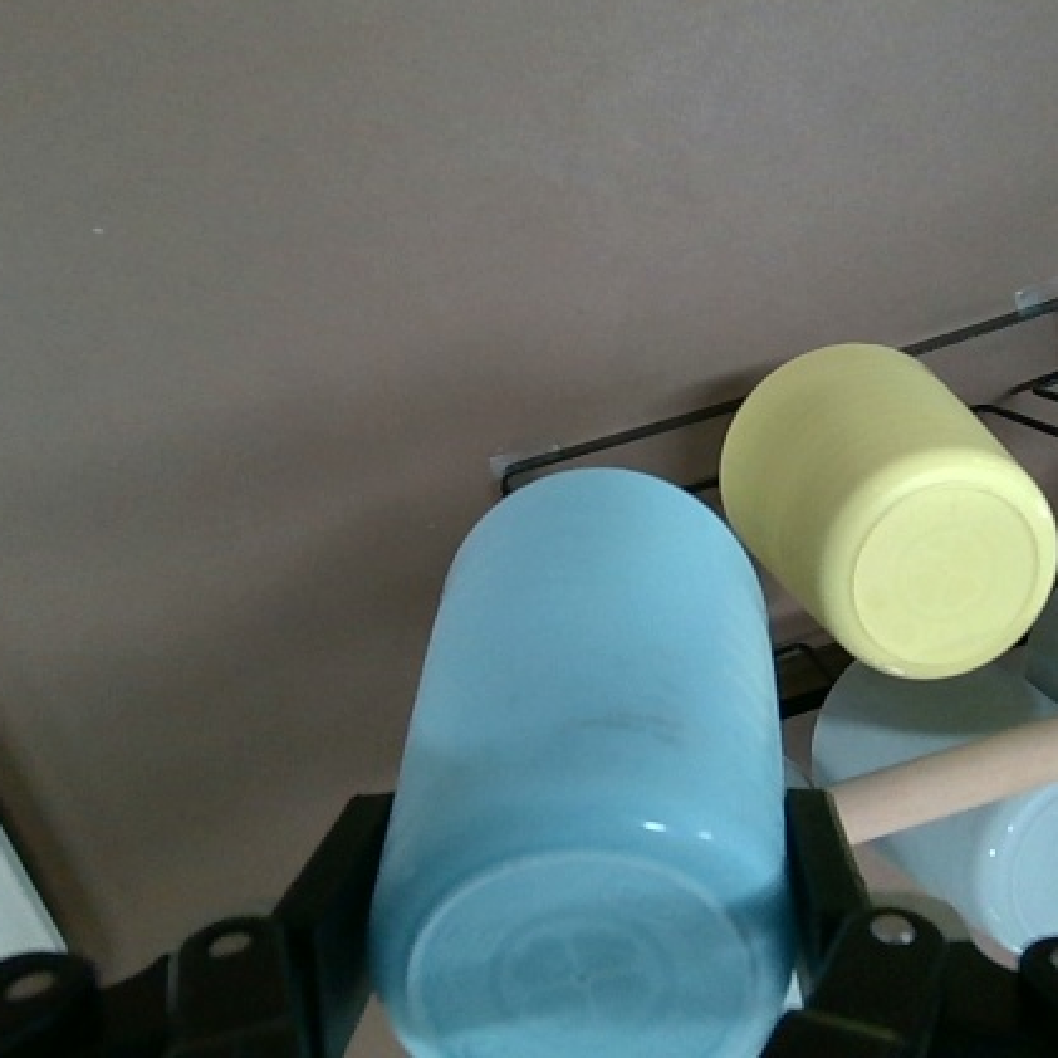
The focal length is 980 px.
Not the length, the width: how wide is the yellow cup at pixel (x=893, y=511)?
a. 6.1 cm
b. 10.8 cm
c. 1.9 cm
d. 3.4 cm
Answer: a.
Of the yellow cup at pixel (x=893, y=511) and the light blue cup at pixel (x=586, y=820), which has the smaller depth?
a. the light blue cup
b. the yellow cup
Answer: a.
